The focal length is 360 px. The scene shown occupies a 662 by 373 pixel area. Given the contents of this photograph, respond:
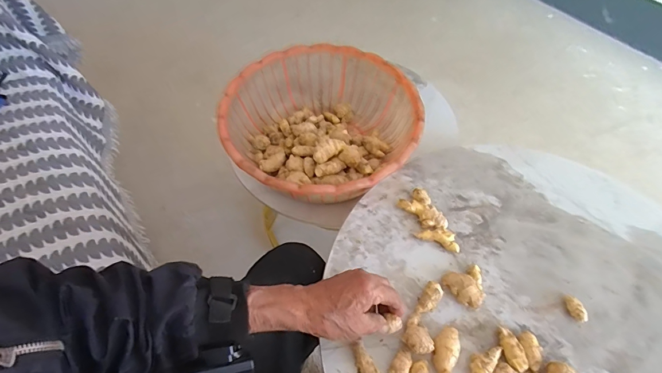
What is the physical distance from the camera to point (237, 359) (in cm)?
36.3

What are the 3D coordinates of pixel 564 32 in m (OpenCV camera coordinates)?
(1.015, -0.668, 1.573)

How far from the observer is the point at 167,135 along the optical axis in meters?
1.571

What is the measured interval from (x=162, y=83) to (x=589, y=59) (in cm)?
174.9

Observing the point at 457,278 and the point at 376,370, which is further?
the point at 457,278

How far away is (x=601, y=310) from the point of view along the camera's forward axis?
482mm

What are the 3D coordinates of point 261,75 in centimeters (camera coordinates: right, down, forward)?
(-13.9, -22.1, 72.1)

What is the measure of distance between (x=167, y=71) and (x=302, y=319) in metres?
1.390

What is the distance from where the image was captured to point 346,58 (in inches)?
29.01

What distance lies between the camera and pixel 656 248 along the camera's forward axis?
53.5 cm

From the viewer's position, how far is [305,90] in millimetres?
815

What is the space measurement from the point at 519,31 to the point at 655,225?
1.334 m

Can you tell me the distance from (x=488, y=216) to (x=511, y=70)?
43.97 inches

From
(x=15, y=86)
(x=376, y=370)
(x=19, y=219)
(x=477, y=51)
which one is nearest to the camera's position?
(x=376, y=370)

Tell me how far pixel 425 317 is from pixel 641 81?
1.544 metres

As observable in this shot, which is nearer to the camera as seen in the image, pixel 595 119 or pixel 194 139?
pixel 595 119

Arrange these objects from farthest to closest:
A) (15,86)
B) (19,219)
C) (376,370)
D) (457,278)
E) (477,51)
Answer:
(477,51), (15,86), (19,219), (457,278), (376,370)

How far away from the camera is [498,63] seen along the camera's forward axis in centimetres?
146.9

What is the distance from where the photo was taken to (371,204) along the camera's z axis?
57.8cm

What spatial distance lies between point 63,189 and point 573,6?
2.119m

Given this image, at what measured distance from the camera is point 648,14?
1594 mm

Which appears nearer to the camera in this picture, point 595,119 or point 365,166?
point 365,166

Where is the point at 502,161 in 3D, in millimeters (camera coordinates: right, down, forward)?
(296, -43, 626)
